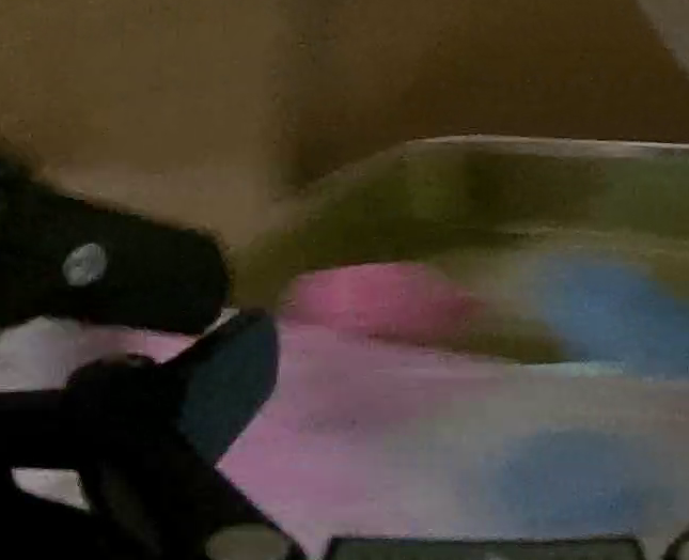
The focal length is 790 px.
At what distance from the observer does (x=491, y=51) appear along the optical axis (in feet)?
1.765

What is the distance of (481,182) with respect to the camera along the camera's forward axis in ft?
1.659

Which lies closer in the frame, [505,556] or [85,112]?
[505,556]

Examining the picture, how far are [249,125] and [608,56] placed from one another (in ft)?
0.889

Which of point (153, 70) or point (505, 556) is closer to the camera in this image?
point (505, 556)

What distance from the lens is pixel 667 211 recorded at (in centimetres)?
46.9

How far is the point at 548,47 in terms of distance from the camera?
20.95 inches

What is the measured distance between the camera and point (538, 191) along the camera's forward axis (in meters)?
0.495

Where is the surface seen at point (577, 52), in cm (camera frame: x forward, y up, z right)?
(53.1, 16.1, 16.5)

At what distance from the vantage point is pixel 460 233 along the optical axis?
19.68 inches

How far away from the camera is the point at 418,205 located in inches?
18.28

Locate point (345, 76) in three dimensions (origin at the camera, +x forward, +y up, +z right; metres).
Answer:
(0.559, 0.146, -0.001)

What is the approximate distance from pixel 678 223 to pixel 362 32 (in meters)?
0.257

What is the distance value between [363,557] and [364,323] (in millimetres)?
234

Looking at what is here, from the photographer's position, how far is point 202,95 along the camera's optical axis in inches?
22.94

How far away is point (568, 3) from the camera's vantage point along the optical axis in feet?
1.710

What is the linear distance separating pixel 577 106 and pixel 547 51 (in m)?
0.045

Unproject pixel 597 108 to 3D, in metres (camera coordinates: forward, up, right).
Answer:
(0.541, 0.122, 0.182)

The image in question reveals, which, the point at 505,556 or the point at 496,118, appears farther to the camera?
the point at 496,118

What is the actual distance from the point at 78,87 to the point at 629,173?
41.4 centimetres

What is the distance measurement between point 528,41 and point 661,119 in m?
0.116
